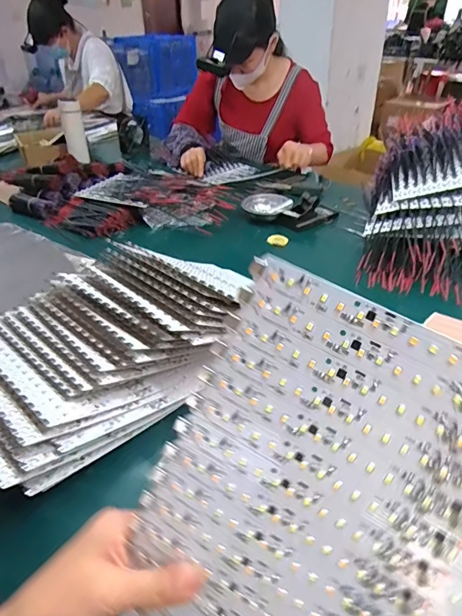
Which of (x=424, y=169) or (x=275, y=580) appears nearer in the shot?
(x=275, y=580)

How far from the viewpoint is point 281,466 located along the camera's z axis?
239mm

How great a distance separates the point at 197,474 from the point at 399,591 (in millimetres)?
119

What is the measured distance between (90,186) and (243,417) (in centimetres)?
116.6

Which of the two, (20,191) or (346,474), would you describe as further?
(20,191)

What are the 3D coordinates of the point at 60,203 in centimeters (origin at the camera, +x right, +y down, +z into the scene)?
(-50.2, -30.6, 127.3)

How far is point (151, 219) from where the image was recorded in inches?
44.24

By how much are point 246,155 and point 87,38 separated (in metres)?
1.263

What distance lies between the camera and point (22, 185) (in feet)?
4.174

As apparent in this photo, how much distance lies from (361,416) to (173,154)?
4.823 ft

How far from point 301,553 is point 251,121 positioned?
1.543 metres

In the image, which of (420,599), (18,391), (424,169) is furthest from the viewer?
(424,169)

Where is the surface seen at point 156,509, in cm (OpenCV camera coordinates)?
(-4.5, 12.2, 26.2)

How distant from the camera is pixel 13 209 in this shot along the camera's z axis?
1.266 metres

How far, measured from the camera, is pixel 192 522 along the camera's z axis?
0.256 m

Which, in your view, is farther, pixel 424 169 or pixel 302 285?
pixel 424 169

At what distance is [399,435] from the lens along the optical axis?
0.722 ft

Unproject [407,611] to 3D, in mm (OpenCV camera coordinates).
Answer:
(87, 151, 215)

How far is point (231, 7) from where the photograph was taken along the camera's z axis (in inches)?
47.40

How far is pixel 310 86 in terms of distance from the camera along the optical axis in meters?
1.467

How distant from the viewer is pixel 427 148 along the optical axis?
1054mm

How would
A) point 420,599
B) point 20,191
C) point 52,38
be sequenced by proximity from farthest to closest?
point 52,38 > point 20,191 > point 420,599

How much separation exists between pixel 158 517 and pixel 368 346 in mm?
161
